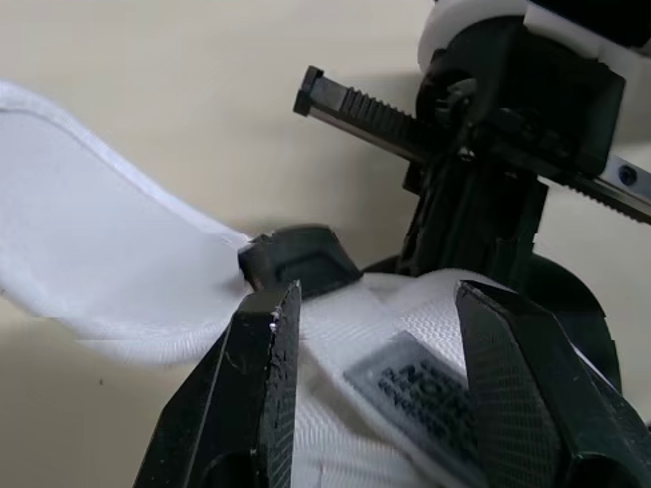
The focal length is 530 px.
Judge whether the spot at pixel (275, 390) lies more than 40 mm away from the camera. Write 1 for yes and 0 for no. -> 1
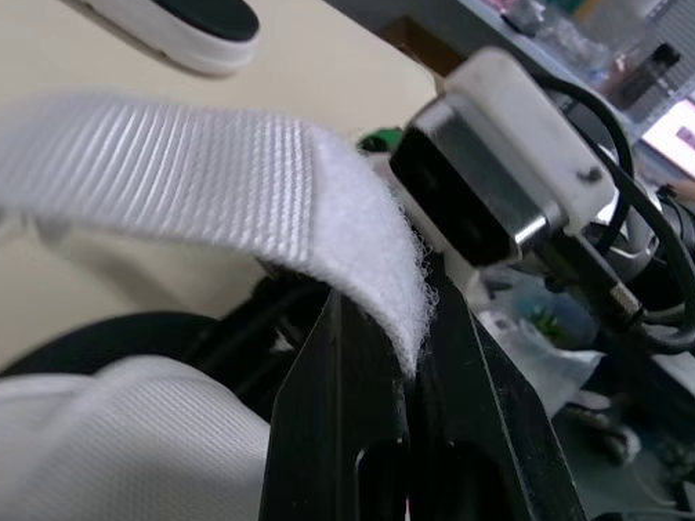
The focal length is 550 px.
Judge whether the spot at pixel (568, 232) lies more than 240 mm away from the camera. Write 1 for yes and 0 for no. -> 0
